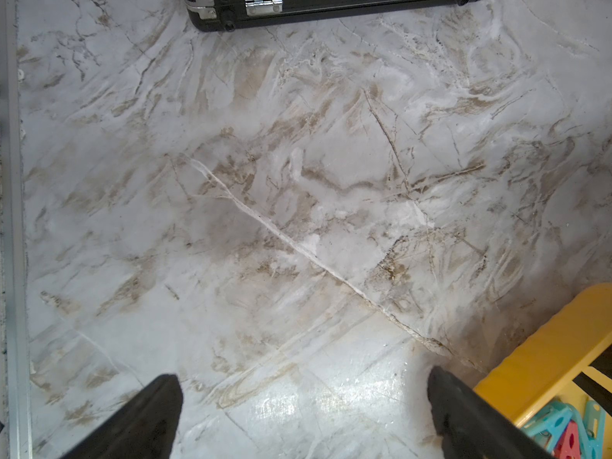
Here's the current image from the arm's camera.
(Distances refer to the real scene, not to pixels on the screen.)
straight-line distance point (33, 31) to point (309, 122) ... 27.1 centimetres
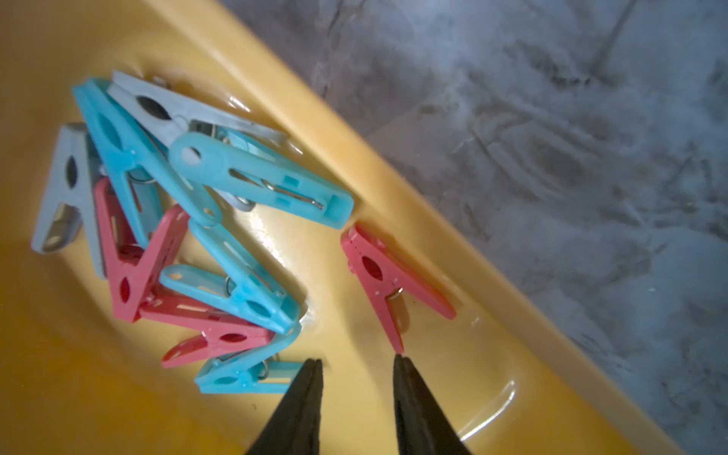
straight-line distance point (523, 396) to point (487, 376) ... 2.0 centimetres
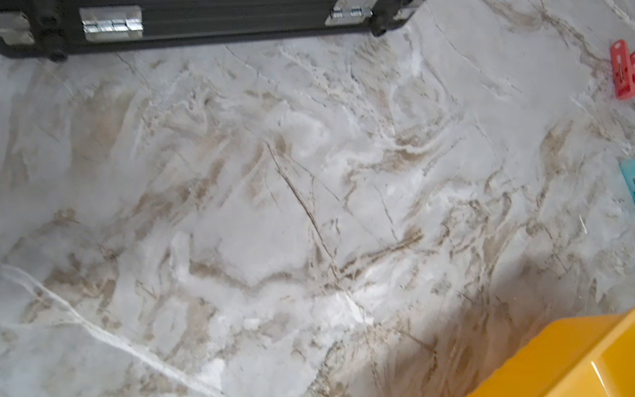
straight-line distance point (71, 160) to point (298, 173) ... 14.7 centimetres
